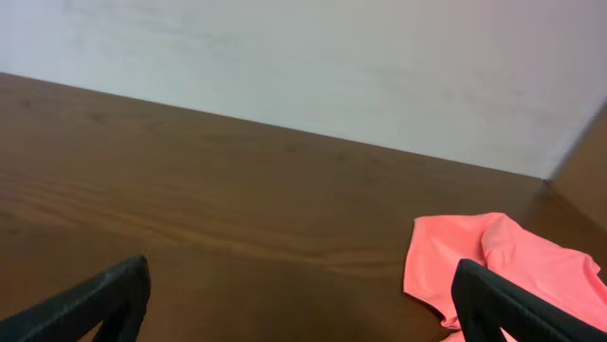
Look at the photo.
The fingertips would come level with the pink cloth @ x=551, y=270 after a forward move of 0.223 metres.
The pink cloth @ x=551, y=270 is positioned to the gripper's right.
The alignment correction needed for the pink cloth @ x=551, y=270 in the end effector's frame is 0.310 metres right and 0.199 metres down.
